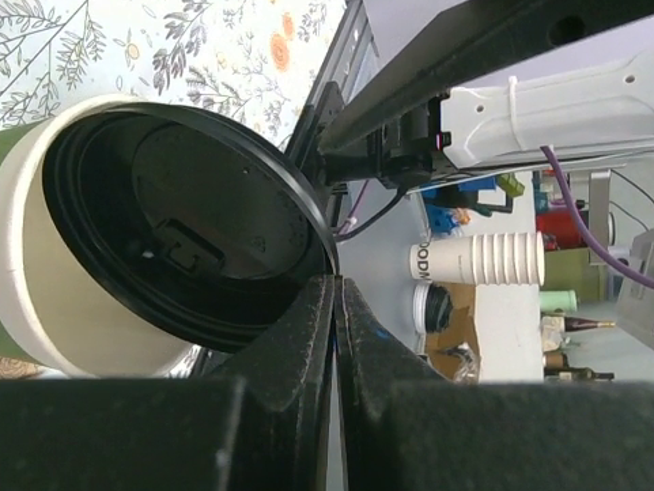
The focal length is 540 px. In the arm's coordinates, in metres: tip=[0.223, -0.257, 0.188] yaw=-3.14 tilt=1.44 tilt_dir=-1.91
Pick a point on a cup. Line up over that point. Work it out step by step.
Cup: at (3, 290)
Going straight down, the gripper lands at: (172, 298)
Error right in the image ≈ -0.051 m
Error up in the image ≈ -0.007 m
Image right, in the arm's axes = (cos(yaw), sin(yaw)) = (cos(-3.14), sin(-3.14)) = (-1.000, -0.002)
Image up, in the arm's axes = (-sin(yaw), cos(yaw)) = (0.002, -1.000)
Move = error right * image right + error up * image up = -0.051 * (-1.000, -0.002) + (-0.007) * (0.002, -1.000) = (0.051, 0.007) m
New position = tip + move = (0.223, -0.257) + (0.051, 0.007) = (0.274, -0.250) m
Length of the move = sqrt(0.051^2 + 0.007^2) = 0.051 m
Lined up before moving (within 0.02 m)? 0.051 >= 0.02, so no
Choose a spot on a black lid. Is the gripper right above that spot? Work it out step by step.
Black lid: at (178, 208)
Going straight down, the gripper lands at: (172, 298)
Error right in the image ≈ -0.011 m
Error up in the image ≈ 0.025 m
Image right, in the arm's axes = (cos(yaw), sin(yaw)) = (cos(-3.14), sin(-3.14)) = (-1.000, -0.002)
Image up, in the arm's axes = (-sin(yaw), cos(yaw)) = (0.002, -1.000)
Move = error right * image right + error up * image up = -0.011 * (-1.000, -0.002) + 0.025 * (0.002, -1.000) = (0.011, -0.025) m
New position = tip + move = (0.223, -0.257) + (0.011, -0.025) = (0.234, -0.282) m
Length of the move = sqrt(0.011^2 + (-0.025)^2) = 0.027 m
Lined up (within 0.02 m)? 0.027 >= 0.02, so no
